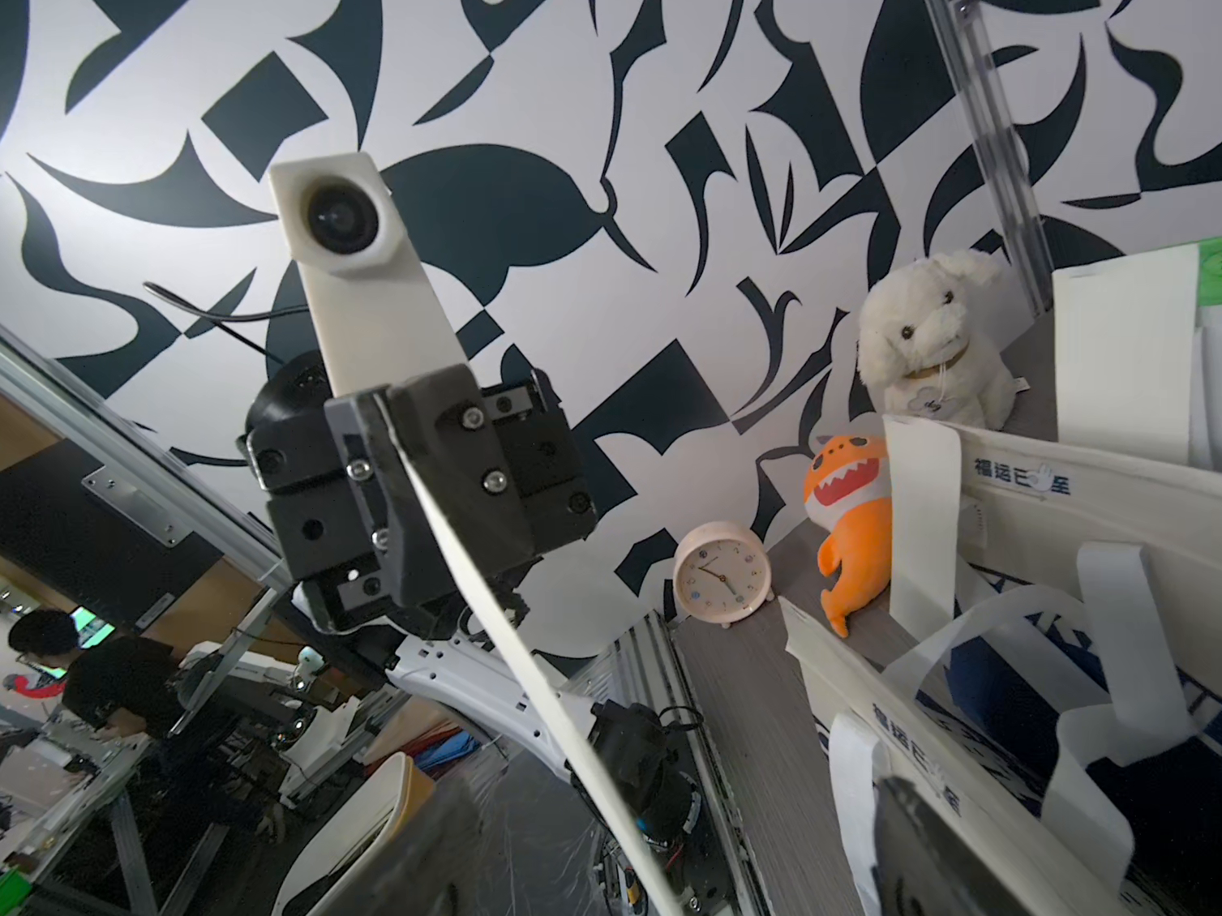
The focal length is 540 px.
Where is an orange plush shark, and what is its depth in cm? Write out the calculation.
Location: (851, 471)
Edge pixels: (843, 436), (855, 610)
Span in pixels = sqrt((855 - 843)**2 + (610 - 436)**2) = 174 px
True span ~ 19.3 cm
Distance from the camera = focal length * true span / span in pixels = 540 * 19.3 / 174 = 59.9 cm
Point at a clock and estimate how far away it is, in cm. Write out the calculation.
Location: (721, 558)
Edge pixels: (675, 597), (763, 549)
Span in pixels = sqrt((763 - 675)**2 + (597 - 549)**2) = 100 px
True span ~ 12.7 cm
Distance from the camera = focal length * true span / span in pixels = 540 * 12.7 / 100 = 68.6 cm
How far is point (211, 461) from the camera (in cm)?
62.6
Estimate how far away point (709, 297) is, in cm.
70.6
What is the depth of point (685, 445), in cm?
77.1
